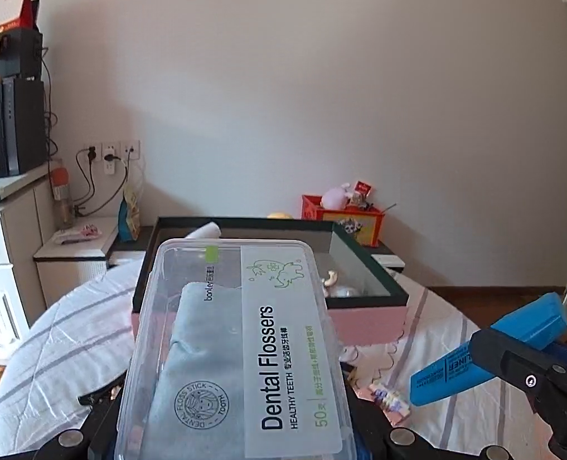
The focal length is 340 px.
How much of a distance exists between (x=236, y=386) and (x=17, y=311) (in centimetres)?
125.9

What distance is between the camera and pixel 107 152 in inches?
52.02

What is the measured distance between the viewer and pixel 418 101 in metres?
1.589

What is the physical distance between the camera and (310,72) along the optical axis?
143.3 cm

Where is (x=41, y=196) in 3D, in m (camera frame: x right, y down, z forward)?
(-0.920, -0.164, 1.090)

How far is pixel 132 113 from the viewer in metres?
1.303

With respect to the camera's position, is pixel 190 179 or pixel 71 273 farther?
pixel 190 179

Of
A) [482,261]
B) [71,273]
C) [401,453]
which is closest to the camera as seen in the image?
[401,453]

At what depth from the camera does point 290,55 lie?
1388 mm

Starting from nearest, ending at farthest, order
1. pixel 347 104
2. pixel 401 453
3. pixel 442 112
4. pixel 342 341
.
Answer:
pixel 401 453 < pixel 342 341 < pixel 347 104 < pixel 442 112

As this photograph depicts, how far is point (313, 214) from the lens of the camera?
146.6 centimetres

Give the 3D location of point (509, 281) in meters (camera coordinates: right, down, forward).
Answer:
(1.735, 0.308, 2.185)

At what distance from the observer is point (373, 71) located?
1494 millimetres

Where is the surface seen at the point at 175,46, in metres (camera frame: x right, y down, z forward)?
(-0.416, -0.797, 1.260)

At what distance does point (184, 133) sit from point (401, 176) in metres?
1.073

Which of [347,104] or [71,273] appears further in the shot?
[347,104]

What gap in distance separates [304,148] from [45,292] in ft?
4.112

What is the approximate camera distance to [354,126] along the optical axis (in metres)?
1.558

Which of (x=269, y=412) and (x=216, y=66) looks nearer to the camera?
(x=269, y=412)

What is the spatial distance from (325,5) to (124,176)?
120.5 centimetres

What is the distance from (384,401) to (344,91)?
4.892 feet

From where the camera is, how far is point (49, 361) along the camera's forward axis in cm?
24.8

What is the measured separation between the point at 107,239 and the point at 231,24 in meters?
1.041
